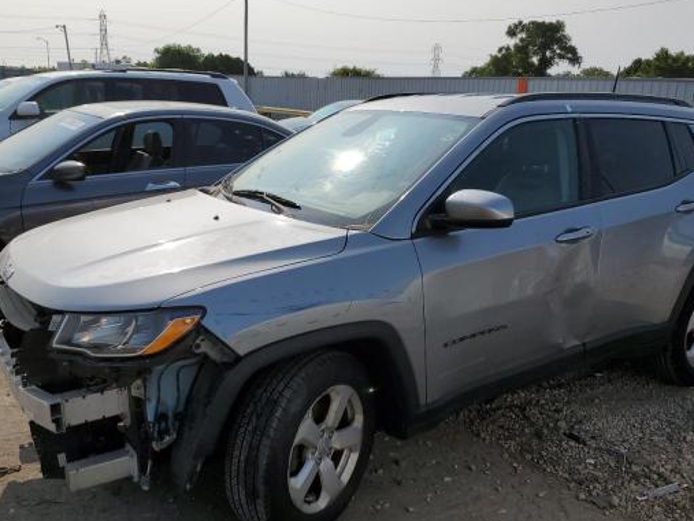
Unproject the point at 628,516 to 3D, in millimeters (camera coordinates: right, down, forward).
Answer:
(1249, 1131, 3060)

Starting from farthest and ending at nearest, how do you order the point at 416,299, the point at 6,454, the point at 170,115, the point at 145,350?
the point at 170,115 → the point at 6,454 → the point at 416,299 → the point at 145,350

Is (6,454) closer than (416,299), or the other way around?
(416,299)

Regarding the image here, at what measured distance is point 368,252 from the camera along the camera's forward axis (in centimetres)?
275

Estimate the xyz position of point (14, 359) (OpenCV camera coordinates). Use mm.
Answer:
(-1269, 379, 2717)

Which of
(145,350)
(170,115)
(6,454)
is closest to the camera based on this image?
(145,350)

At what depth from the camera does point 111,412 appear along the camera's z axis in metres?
2.47

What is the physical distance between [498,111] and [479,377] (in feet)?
4.09

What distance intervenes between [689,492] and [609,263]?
115 cm

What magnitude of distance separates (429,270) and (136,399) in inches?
48.1

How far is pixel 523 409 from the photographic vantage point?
3998mm

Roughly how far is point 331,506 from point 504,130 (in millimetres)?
1837

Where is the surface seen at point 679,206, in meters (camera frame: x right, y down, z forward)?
(1.90, -0.31, 3.95)

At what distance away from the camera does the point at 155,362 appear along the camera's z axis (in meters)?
2.32

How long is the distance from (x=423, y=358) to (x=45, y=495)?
5.69 feet

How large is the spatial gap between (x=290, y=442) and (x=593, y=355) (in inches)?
73.7

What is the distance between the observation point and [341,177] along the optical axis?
332 cm

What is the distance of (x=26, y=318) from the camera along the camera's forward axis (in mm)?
2721

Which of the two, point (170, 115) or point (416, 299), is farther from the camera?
point (170, 115)

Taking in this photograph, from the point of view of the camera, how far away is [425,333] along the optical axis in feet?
9.40

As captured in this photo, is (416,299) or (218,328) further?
(416,299)

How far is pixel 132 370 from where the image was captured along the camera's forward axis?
2371mm

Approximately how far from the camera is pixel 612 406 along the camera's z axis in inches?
162
